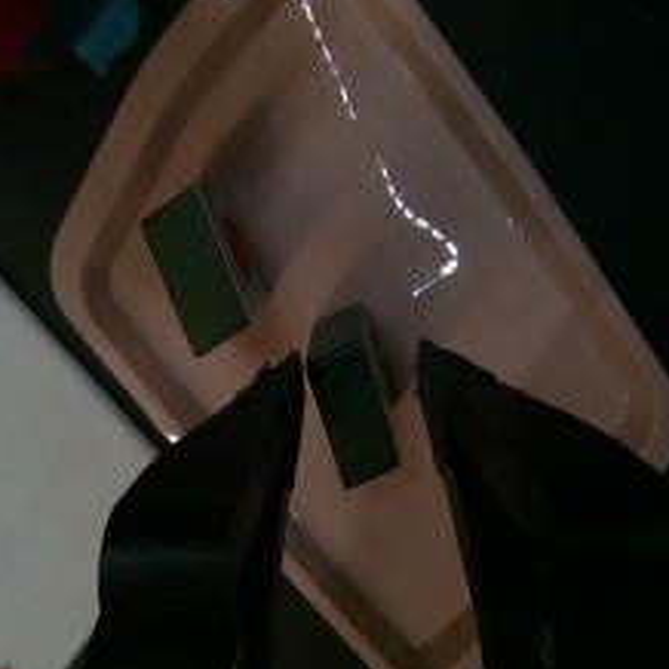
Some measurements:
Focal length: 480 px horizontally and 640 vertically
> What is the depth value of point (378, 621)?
approx. 0.20 meters
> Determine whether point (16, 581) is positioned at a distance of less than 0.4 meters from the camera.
yep
